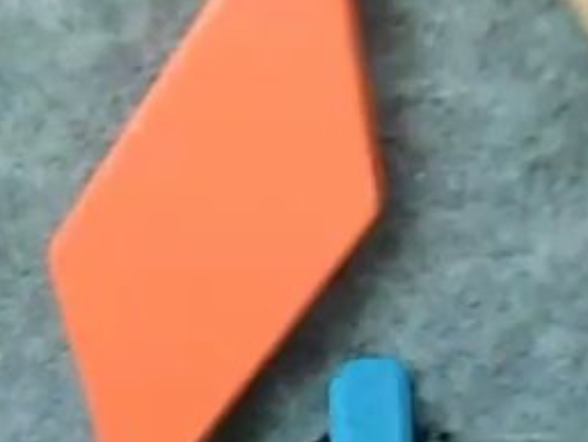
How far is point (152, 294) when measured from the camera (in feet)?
0.36

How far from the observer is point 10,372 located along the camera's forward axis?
12.2 cm

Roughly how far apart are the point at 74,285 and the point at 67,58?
0.02m

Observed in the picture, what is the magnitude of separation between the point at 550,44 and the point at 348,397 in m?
0.04

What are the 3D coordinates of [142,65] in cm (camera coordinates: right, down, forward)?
(-1.6, -1.6, 11.1)

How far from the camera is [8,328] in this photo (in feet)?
0.40

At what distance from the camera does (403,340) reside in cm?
11.4

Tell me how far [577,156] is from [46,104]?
0.06m

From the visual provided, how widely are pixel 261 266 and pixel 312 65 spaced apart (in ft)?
0.07

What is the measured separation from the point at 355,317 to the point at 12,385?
0.135 feet

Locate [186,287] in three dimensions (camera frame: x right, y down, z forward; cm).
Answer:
(-1.1, 0.7, 10.8)

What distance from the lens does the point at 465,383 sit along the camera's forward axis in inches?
4.50

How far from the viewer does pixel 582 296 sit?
0.359ft

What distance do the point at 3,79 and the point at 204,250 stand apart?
0.03 meters

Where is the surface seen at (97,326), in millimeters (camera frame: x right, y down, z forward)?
(-21, 11, 111)

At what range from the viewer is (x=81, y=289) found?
0.362 feet

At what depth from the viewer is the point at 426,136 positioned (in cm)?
10.8

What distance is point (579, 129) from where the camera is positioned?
105 mm
